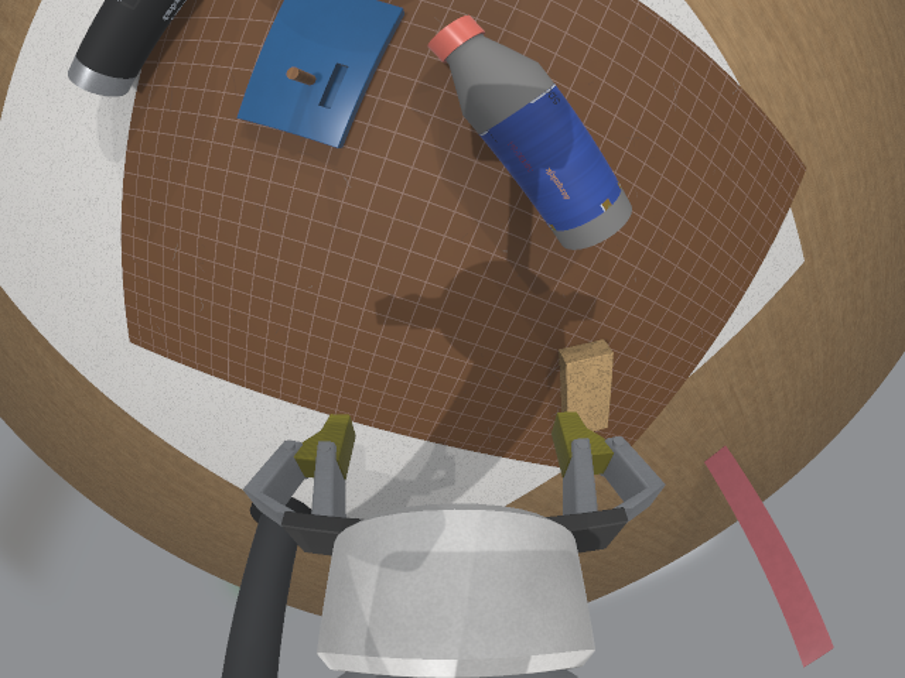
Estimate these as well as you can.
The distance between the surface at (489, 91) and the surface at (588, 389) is 23.8 centimetres.
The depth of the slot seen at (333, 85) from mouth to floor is 1.1 centimetres.
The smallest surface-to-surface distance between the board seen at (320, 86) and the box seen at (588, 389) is 22.5 centimetres.
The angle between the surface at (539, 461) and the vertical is 88 degrees.
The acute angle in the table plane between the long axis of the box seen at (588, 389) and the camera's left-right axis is 78 degrees.
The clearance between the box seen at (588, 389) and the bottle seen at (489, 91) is 9.9 centimetres.
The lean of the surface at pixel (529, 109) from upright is 89 degrees.
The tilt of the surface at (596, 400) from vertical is 90 degrees.
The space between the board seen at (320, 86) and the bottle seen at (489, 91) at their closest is 2.8 centimetres.
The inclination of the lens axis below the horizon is 58 degrees.
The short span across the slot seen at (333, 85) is 0.8 centimetres.
